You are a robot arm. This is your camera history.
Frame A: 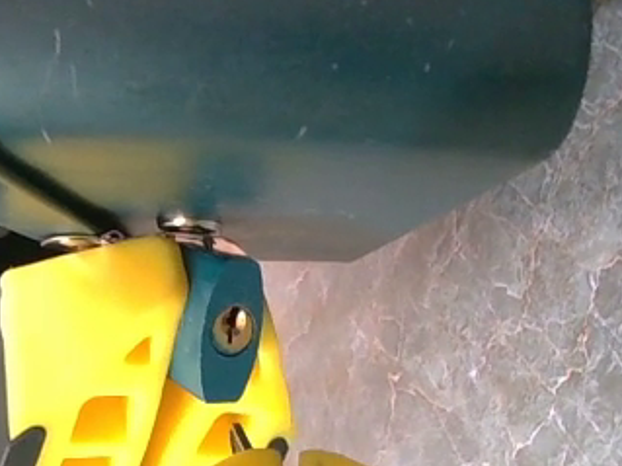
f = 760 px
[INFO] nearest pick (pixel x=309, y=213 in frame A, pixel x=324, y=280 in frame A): Pixel x=309, y=213 in frame A
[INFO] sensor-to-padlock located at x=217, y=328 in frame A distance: 129 millimetres
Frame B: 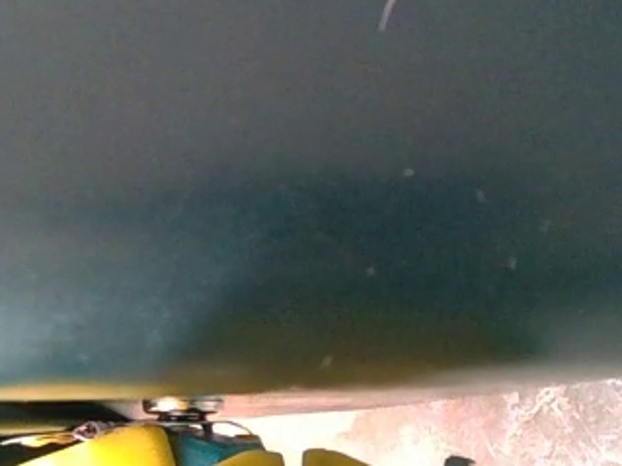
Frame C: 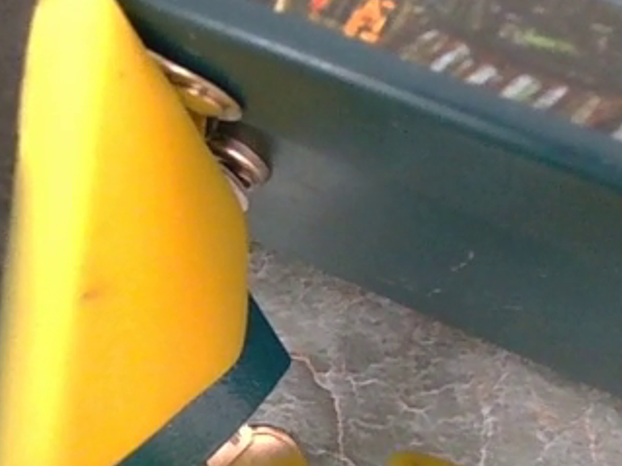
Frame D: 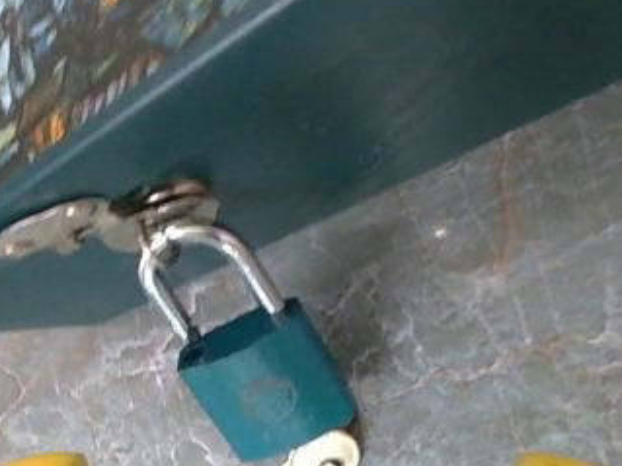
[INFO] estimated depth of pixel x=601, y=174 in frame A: 164 millimetres
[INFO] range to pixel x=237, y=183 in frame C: 79 millimetres
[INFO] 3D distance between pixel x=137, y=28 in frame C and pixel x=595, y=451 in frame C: 105 millimetres
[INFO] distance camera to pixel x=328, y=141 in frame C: 63 millimetres
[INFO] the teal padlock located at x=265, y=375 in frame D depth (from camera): 133 millimetres
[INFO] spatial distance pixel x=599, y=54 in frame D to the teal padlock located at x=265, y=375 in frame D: 74 millimetres
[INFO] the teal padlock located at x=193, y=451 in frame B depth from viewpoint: 113 millimetres
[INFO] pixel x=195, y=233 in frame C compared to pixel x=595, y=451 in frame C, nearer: Pixel x=195, y=233 in frame C
